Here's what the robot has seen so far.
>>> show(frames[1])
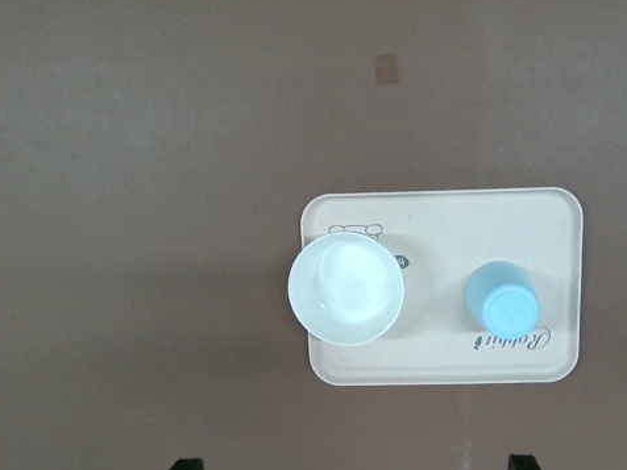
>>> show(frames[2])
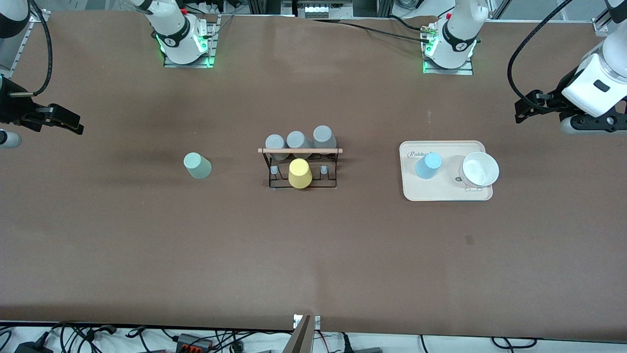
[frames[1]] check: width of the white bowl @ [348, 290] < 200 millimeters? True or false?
True
